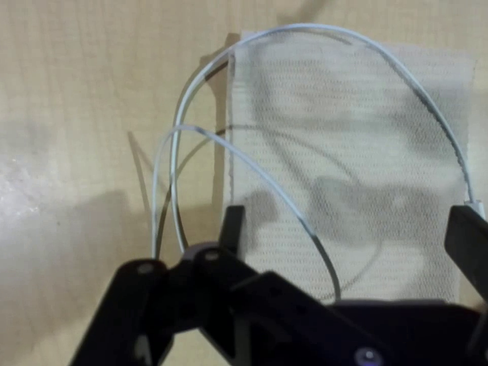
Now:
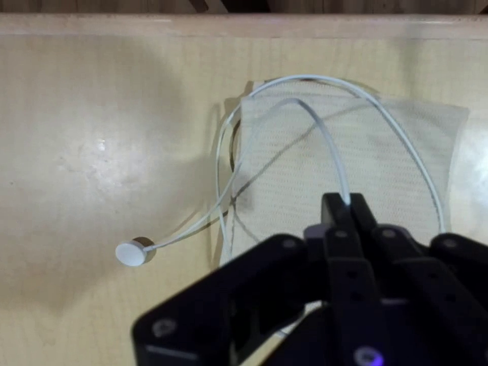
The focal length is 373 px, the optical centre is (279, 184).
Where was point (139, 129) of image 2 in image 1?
[82, 104]
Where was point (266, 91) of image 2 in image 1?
[257, 43]
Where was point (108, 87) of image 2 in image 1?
[28, 49]
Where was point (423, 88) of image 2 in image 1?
[429, 36]
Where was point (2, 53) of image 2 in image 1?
out of view
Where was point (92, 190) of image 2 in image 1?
[16, 196]
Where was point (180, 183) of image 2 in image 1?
[150, 172]
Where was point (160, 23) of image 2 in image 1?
out of view
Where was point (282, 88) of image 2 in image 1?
[275, 39]
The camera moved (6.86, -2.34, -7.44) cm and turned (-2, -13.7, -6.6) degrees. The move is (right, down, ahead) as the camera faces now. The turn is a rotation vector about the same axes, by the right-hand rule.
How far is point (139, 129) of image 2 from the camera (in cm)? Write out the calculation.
Match in image 1: (82, 104)
Lens distortion: small
Without the rotation = (82, 104) rotated by (2, 13.7, 6.6) degrees = (194, 82)
Parallax in x = 194 - 139 = 55 px
Pixels from centre = 194 - 279 = -85 px
Depth = (focal length × move right - pixels from centre × move ahead) / parallax = (373 × 6.86 - (-85) × (-7.44)) / 55 = (2558.78 - 632.4) / 55 = 1926.38 / 55 = 35.0 cm
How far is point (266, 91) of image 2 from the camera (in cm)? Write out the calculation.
Match in image 1: (257, 43)
Lens distortion: small
Without the rotation = (257, 43) rotated by (2, 13.7, 6.6) degrees = (365, 28)
Parallax in x = 365 - 266 = 99 px
Pixels from centre = 365 - 279 = 86 px
Depth = (focal length × move right - pixels from centre × move ahead) / parallax = (373 × 6.86 - 86 × (-7.44)) / 99 = (2558.78 - (-639.84)) / 99 = 3198.62 / 99 = 32.3 cm
